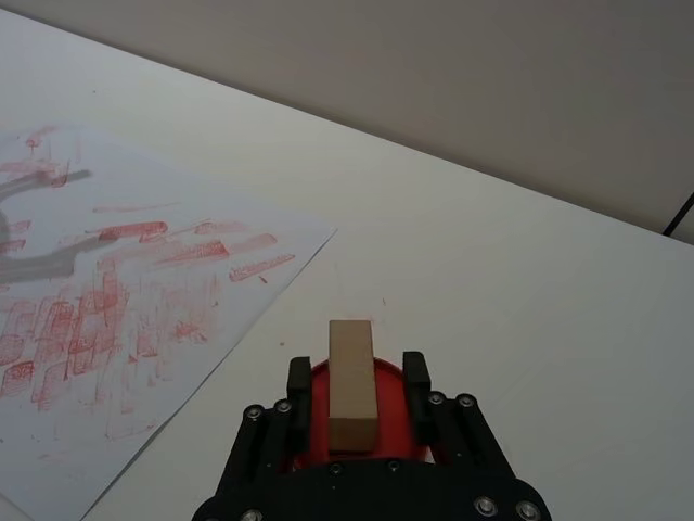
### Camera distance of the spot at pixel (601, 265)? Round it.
28 cm or so.

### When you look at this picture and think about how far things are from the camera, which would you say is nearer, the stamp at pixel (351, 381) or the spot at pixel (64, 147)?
The stamp at pixel (351, 381) sits closer.

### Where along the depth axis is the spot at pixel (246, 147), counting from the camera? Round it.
38 cm.

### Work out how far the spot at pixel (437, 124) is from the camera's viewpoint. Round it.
Maybe 37 cm.

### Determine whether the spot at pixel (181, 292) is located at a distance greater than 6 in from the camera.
Yes.

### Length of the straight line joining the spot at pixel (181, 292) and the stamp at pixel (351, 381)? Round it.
roughly 15 cm

